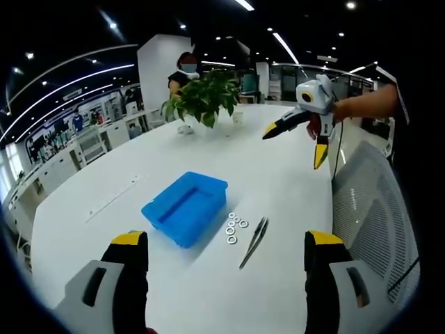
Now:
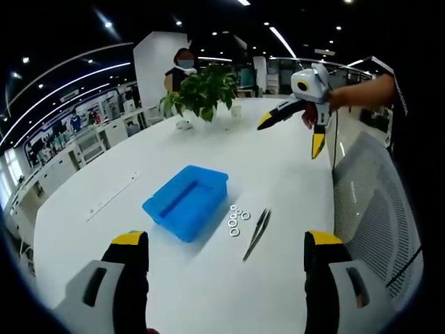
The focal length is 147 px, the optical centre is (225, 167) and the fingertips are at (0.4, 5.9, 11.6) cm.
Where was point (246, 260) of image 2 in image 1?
[243, 267]
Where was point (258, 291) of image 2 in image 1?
[254, 297]
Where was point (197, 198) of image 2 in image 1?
[196, 204]
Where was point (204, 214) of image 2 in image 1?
[202, 221]
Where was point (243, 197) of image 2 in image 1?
[242, 205]
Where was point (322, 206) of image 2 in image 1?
[321, 214]
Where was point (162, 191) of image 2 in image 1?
[162, 196]
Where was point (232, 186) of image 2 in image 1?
[231, 194]
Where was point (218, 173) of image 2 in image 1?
[218, 181]
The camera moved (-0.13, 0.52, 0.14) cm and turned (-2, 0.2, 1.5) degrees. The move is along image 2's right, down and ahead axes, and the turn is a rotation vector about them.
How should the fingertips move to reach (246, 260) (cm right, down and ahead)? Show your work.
Match in image 1: (243, 267)
Lens distortion: too large to triangulate
Depth ≈ 20.9 cm
Right of the camera ≈ 3.4 cm
Down from the camera ≈ 15.4 cm
Offset = (right, down, depth) − fingertips = (3.4, 15.4, 20.9) − (0.4, 5.9, 11.6) = (3.0, 9.5, 9.3) cm
Would closing now pinch that exact spot? no
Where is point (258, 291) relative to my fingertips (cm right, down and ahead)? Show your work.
Match in image 1: (254, 297)
Lens distortion: too large to triangulate
Depth ≈ 15.9 cm
Right of the camera ≈ 4.9 cm
Down from the camera ≈ 18.6 cm
Offset = (right, down, depth) − fingertips = (4.9, 18.6, 15.9) − (0.4, 5.9, 11.6) = (4.5, 12.7, 4.3) cm
Would closing now pinch that exact spot? no
